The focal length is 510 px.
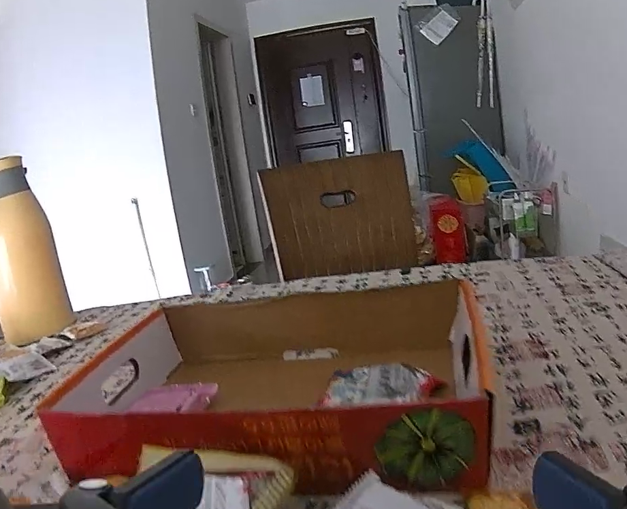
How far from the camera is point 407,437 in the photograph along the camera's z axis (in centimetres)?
27.1

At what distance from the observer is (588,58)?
54.91 inches

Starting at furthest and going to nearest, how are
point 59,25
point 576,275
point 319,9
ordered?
point 319,9 → point 59,25 → point 576,275

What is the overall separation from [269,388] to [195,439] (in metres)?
0.17

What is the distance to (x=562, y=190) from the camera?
1.89 meters

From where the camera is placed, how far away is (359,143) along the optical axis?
15.901ft

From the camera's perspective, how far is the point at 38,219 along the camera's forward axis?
76.6cm

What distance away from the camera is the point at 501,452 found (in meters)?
0.31

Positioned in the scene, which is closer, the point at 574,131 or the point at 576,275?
the point at 576,275

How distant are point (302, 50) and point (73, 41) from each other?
2.47 meters

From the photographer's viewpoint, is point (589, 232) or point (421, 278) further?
point (589, 232)

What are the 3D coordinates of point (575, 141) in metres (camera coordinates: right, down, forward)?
(0.942, -0.448, 1.663)

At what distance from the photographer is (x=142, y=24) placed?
2.70 metres

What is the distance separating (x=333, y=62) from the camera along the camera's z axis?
15.460 ft

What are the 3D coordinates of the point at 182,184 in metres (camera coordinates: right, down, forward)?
(-0.820, -0.451, 3.106)

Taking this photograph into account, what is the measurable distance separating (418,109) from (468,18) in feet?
2.24

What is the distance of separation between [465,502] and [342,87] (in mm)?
4840

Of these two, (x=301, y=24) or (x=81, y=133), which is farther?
(x=301, y=24)

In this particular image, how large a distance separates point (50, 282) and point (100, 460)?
1.769 feet

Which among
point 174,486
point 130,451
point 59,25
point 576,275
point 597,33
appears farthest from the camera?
point 59,25

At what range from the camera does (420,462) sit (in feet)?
0.90

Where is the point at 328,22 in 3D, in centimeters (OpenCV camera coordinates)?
(9.1, -227.6, 458.0)

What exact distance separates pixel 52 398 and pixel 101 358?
0.08 metres
